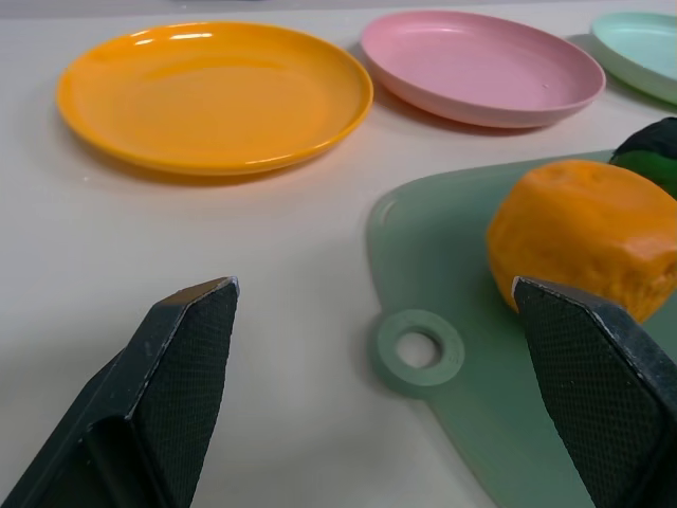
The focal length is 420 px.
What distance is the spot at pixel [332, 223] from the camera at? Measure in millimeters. 224 millimeters.
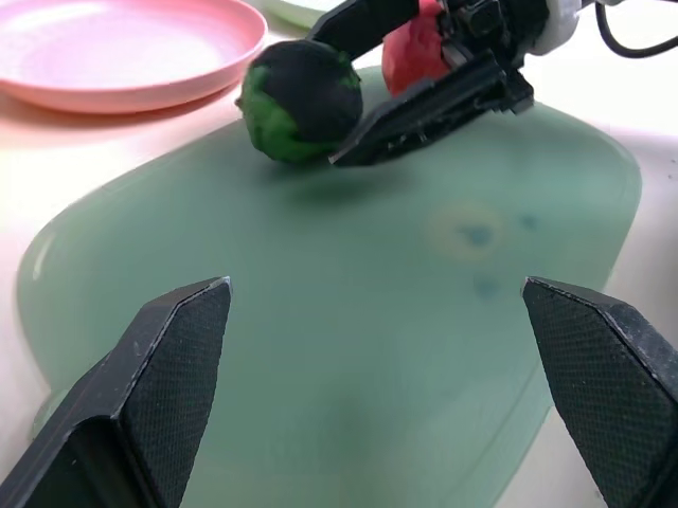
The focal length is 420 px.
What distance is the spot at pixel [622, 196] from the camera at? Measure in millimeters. 231 millimeters.
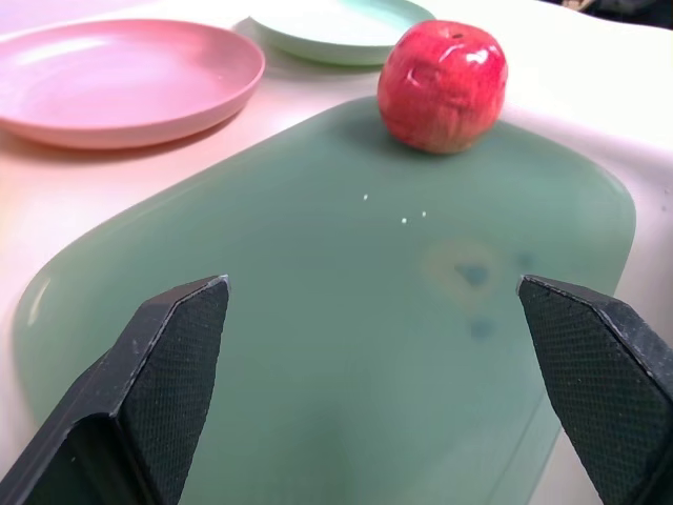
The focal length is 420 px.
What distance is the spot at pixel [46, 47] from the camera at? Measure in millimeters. 322 millimeters.
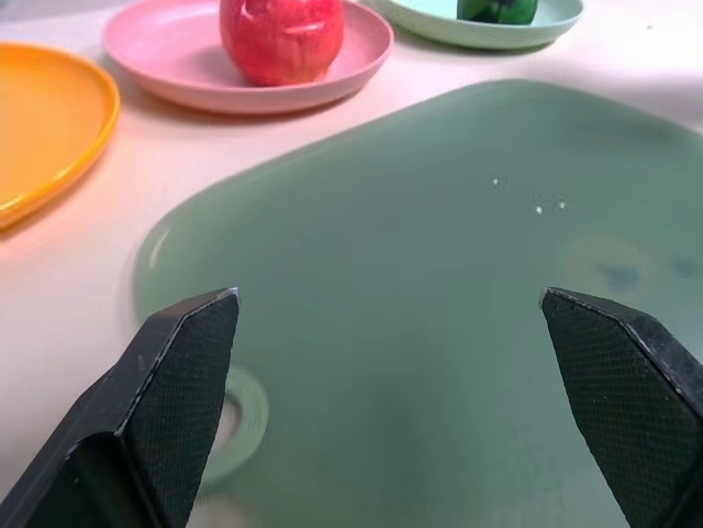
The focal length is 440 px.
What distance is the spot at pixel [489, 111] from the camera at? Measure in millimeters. 286 millimeters.
